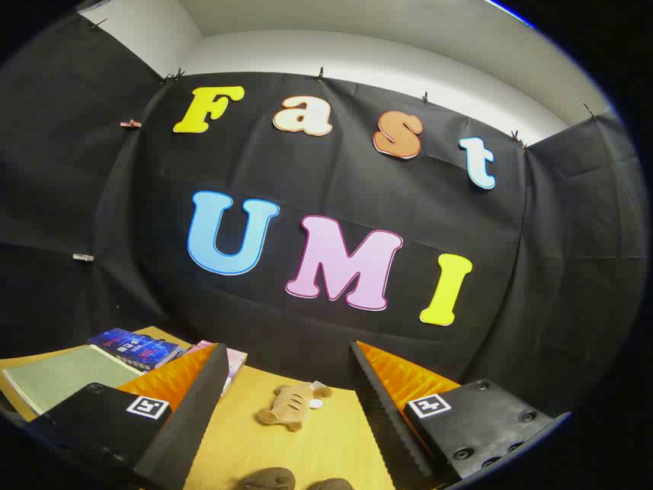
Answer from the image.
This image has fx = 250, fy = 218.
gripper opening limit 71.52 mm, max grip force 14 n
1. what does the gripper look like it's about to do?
it looks like the open gripper is lining up to grab the small tan plush toy on the table.
2. Distance of the tan plush toy near (291, 406) from the lens? Report lengths in inches. Roughly is fine.
About 19 inches.
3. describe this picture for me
a fisheye view from a two-jaw gripper over a wooden table with a small plush toy and some books, facing a black cloth backdrop with colorful letters on it.
4. For the point at (275, 174) and the blue book near (135, 347), how much farther from the camera is the first? Report lengths in inches. Roughly is fine.
About 14 inches.
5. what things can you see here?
gripper jaws, plush toy, books, wooden table, colorful letters, black cloth, clips
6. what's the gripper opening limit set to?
71.52 mm
